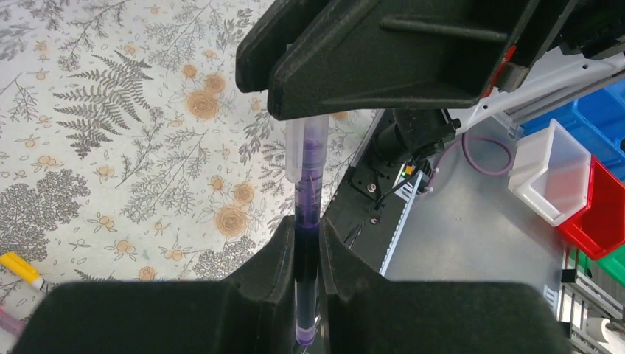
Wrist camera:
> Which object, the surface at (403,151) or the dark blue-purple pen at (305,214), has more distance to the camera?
Probably the surface at (403,151).
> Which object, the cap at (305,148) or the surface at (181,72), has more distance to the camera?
Probably the surface at (181,72).
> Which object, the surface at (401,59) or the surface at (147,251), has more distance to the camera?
Probably the surface at (147,251).
